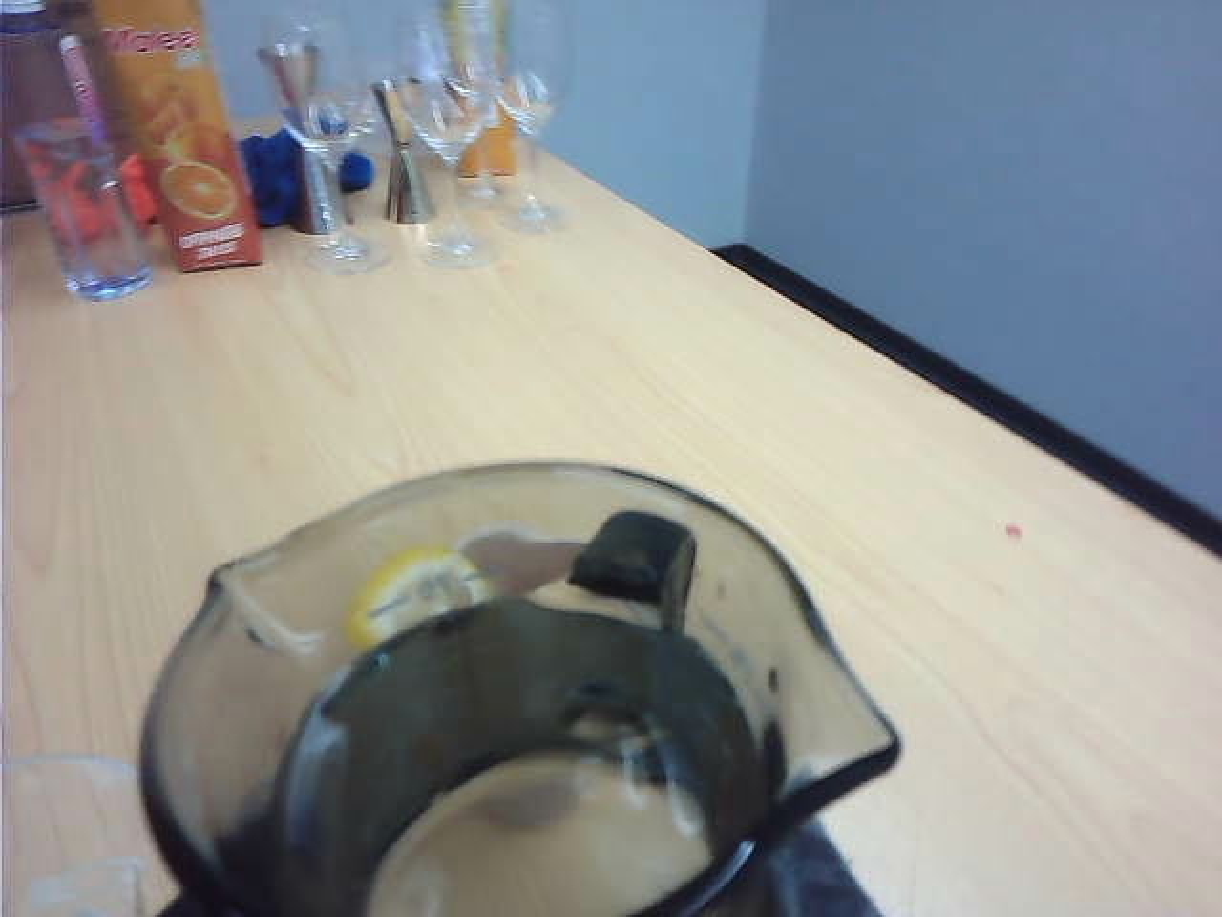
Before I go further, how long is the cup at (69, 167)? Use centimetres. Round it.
15 centimetres
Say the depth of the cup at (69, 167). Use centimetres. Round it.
66 centimetres
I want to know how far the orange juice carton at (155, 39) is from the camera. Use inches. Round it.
26 inches
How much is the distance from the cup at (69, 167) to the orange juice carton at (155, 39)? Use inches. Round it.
5 inches
